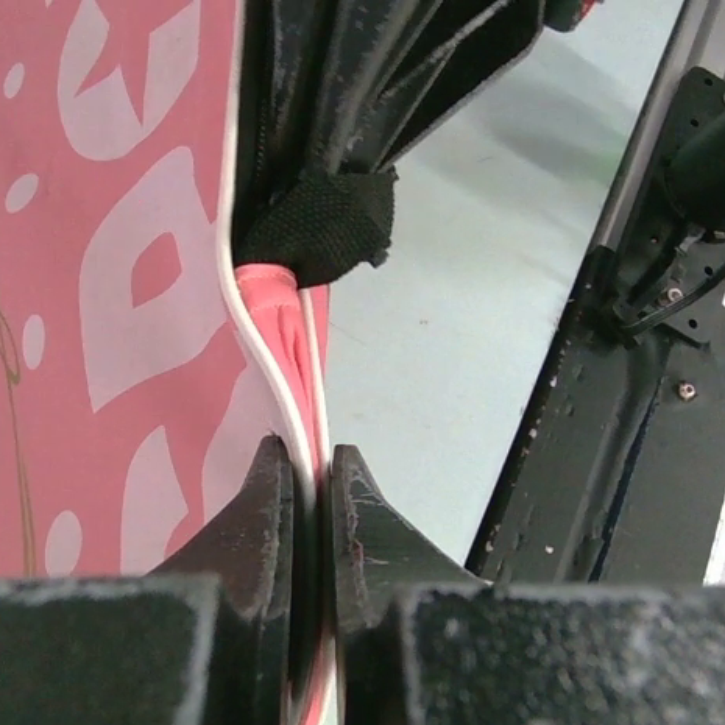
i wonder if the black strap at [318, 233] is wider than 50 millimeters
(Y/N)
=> N
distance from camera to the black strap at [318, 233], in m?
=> From where the picture was taken, the black strap at [318, 233] is about 0.14 meters away.
